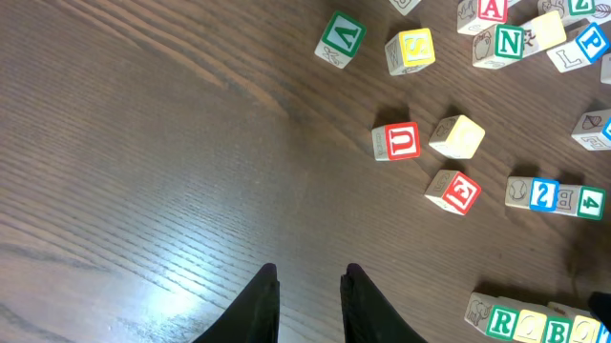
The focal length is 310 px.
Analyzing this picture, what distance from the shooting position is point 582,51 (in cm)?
29.2

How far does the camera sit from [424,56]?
0.27 m

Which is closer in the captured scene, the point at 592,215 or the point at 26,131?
the point at 26,131

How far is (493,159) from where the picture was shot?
0.31 meters

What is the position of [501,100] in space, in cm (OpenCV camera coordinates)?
(19.7, -7.3, 31.2)

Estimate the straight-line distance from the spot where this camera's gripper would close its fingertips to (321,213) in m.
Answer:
0.19

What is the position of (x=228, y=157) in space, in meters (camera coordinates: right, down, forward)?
(-0.069, -0.013, 0.272)

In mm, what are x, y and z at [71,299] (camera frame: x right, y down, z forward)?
(-197, 106, 255)

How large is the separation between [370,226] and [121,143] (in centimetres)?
23.1

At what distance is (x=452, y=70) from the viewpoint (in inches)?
11.93

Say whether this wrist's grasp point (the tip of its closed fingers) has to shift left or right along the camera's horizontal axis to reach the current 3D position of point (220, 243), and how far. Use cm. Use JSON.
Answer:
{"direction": "left", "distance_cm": 7.6}

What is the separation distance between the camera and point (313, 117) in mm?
283

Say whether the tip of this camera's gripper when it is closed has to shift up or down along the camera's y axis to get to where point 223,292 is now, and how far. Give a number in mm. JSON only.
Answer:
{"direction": "down", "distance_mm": 74}

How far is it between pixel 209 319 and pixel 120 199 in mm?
129

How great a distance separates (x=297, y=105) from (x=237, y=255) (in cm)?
14.5

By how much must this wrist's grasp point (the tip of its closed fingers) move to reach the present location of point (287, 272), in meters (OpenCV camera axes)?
(-0.017, 0.057, 0.187)

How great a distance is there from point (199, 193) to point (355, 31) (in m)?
0.19

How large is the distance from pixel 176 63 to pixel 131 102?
0.05 meters

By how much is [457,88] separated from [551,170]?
0.14 metres

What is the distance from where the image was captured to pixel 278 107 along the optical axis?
10.92 inches

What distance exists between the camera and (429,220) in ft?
0.99

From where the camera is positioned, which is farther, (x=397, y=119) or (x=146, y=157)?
(x=397, y=119)

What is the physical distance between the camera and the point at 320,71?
0.927 feet

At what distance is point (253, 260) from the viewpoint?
0.28 meters
